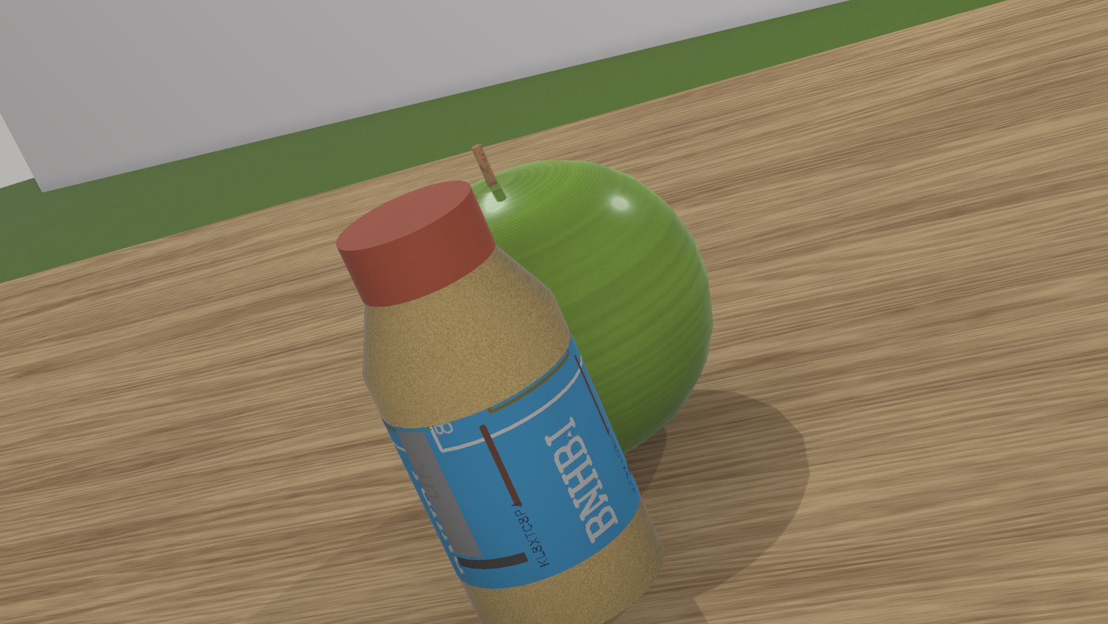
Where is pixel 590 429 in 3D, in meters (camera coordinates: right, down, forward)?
(0.008, 0.024, 0.385)

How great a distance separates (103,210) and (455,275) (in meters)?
5.385

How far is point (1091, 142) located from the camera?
1.713 ft

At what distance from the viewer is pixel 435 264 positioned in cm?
36.8

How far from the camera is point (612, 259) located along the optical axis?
42.3 cm

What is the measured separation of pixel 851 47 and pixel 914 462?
32.7 cm

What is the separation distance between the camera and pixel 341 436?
0.544 meters

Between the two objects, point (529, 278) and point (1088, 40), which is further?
point (1088, 40)

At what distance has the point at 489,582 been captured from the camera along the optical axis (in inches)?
15.32

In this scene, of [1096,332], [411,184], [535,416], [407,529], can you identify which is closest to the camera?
[535,416]

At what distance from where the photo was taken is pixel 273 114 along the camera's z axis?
5.514 m

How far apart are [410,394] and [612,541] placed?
54 mm

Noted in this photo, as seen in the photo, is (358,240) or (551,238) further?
(551,238)

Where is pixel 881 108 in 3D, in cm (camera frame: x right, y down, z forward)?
(10.9, -6.8, 62.0)

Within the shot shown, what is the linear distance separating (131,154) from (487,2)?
1554 mm

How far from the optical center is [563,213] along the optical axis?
1.398 feet

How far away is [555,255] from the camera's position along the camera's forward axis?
1.379ft
